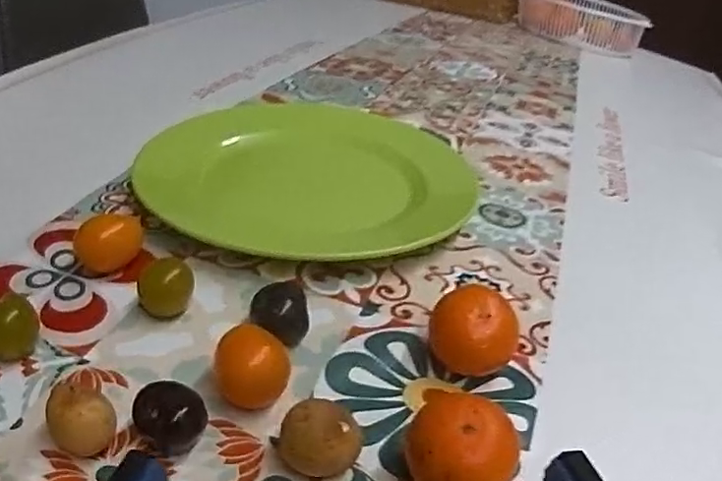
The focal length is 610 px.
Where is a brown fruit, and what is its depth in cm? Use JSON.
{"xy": [320, 437], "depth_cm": 20.1}
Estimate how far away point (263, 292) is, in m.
0.26
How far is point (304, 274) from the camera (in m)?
0.31
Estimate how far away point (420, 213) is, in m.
0.35
